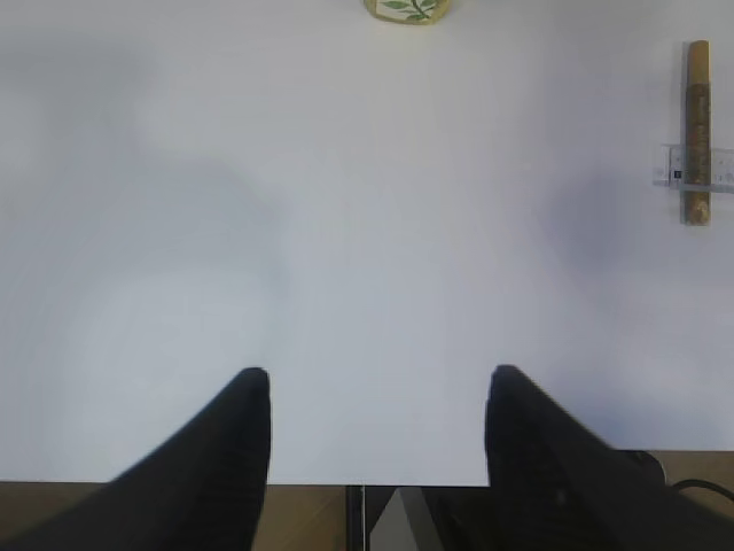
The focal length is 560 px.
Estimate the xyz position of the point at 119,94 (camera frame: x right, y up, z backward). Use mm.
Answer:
(-167, 110, -385)

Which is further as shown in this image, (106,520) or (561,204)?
(561,204)

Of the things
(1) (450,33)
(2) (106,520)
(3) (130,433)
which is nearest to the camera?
(2) (106,520)

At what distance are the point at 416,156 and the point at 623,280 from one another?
0.165m

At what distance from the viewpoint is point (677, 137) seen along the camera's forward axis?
0.399 metres

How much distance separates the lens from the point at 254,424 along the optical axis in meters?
0.104

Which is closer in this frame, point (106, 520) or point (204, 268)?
point (106, 520)

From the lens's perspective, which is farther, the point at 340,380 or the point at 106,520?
the point at 340,380

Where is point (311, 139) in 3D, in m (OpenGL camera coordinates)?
(-0.038, 0.081, -0.388)

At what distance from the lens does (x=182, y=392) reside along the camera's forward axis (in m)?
0.370

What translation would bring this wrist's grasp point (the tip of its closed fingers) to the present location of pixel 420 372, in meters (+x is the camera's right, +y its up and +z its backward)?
(0.033, -0.045, -0.257)

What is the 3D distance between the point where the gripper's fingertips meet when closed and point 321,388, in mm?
261

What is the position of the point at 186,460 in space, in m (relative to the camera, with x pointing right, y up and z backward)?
(-0.026, -0.029, -0.082)

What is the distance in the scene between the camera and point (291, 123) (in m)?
0.388

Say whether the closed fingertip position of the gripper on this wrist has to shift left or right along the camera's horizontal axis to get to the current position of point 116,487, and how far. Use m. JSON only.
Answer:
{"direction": "left", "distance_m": 0.036}

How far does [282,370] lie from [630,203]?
0.864 feet

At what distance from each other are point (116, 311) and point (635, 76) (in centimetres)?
39.1

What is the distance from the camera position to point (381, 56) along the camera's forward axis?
1.297ft

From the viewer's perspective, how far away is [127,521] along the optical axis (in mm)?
67

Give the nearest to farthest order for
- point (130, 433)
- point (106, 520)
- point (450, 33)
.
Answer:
point (106, 520) < point (130, 433) < point (450, 33)

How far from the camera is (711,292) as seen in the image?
1.280 feet

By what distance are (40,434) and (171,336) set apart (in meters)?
0.101

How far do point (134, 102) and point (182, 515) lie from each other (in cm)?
36.9

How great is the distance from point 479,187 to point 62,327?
0.292 m

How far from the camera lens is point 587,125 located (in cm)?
39.7

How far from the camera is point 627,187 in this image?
1.293 ft

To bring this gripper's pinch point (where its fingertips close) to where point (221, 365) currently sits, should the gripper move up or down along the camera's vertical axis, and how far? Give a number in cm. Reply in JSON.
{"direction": "down", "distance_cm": 3.9}
